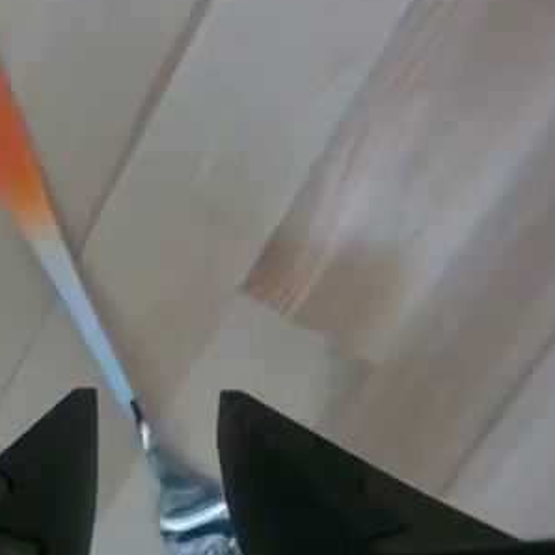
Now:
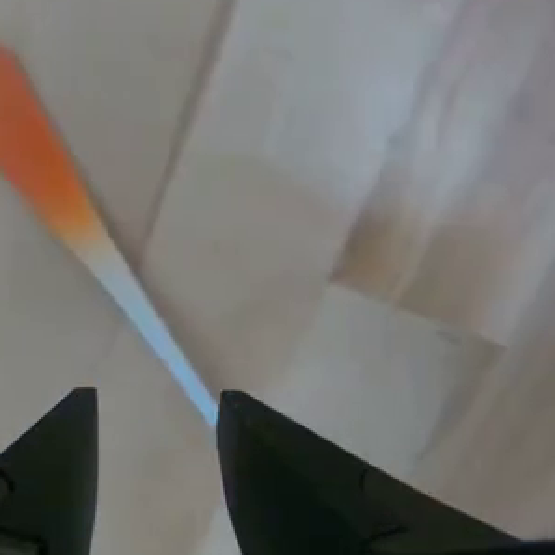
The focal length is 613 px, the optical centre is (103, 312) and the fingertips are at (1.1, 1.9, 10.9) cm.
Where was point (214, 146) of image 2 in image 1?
[157, 160]
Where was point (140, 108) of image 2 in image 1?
[99, 117]
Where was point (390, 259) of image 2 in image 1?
[292, 279]
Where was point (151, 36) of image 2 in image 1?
[117, 54]
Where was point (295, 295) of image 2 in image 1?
[208, 300]
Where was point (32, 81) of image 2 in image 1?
[8, 78]
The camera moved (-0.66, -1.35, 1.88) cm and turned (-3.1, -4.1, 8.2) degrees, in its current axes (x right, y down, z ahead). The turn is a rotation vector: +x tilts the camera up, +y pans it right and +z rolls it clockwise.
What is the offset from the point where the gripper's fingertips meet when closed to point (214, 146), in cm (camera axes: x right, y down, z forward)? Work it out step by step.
In image 1: (157, 160)
Lens distortion: small
Without the rotation = (157, 160) rotated by (3.1, 4.1, -8.2) degrees = (177, 114)
Shift in x = 177 − 214 = -37 px
Pixels from centre = 177 − 103 = 74 px
Depth = (focal length × move right − pixels from centre × move ahead) / shift = (613 × (-0.66) − 74 × 1.88) / (-37) = (-404.58 − 139.12) / (-37) = -543.7 / (-37) = 14.7 cm
Right of the camera = (x − centre x) × depth / focal length = (214 − 103) × 14.7 / 613 = 2.7 cm
Down from the camera = (y − centre y) × depth / focal length = (146 − 312) × 14.7 / 613 = -4.0 cm
From the fingertips = (right, down, depth) − fingertips = (2.7, -4.0, 14.7) − (1.1, 1.9, 10.9) = (1.6, -5.9, 3.8) cm
Would the fingertips close on that exact spot? no
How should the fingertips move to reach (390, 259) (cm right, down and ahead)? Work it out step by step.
In image 1: (292, 279)
Lens distortion: small
Without the rotation = (292, 279) rotated by (3.1, 4.1, -8.2) degrees = (333, 214)
Shift in x = 333 − 390 = -57 px
Pixels from centre = 333 − 103 = 230 px
Depth = (focal length × move right − pixels from centre × move ahead) / shift = (613 × (-0.66) − 230 × 1.88) / (-57) = (-404.58 − 432.4) / (-57) = -836.98 / (-57) = 14.7 cm
Right of the camera = (x − centre x) × depth / focal length = (390 − 103) × 14.7 / 613 = 6.9 cm
Down from the camera = (y − centre y) × depth / focal length = (259 − 312) × 14.7 / 613 = -1.3 cm
From the fingertips = (right, down, depth) − fingertips = (6.9, -1.3, 14.7) − (1.1, 1.9, 10.9) = (5.8, -3.2, 3.8) cm
Would the fingertips close on that exact spot? no
